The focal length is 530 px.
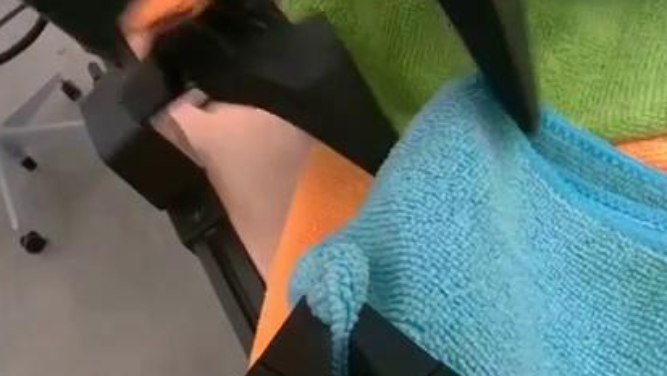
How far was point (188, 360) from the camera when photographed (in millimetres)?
1132

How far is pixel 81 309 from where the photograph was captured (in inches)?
51.35

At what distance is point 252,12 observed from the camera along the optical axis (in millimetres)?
178

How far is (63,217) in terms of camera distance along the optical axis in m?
1.51

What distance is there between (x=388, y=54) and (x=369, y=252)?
0.11m

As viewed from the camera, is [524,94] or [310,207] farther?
[310,207]

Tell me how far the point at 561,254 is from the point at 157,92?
144mm

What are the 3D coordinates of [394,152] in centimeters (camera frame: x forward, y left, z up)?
(14.8, -1.7, 1.0)

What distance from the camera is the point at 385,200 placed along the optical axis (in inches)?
5.13

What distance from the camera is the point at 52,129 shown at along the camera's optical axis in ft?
5.37

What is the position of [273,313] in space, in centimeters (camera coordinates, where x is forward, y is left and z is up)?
(18.8, 2.2, -4.6)

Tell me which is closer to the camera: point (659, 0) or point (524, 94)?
point (524, 94)

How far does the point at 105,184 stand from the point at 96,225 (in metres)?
0.14

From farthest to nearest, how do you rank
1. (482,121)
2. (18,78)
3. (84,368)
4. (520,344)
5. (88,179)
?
(18,78) → (88,179) → (84,368) → (482,121) → (520,344)

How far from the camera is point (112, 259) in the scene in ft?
4.48

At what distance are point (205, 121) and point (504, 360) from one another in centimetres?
19.7

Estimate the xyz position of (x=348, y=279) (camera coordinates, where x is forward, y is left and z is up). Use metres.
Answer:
(0.103, -0.003, -0.018)

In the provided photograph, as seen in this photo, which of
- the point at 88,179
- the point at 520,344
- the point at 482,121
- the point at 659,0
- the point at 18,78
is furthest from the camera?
the point at 18,78

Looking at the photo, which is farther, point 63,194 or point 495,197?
point 63,194

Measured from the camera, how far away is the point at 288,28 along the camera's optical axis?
0.619ft

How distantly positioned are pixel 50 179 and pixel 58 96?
14.25 inches

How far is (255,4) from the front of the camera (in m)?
0.17
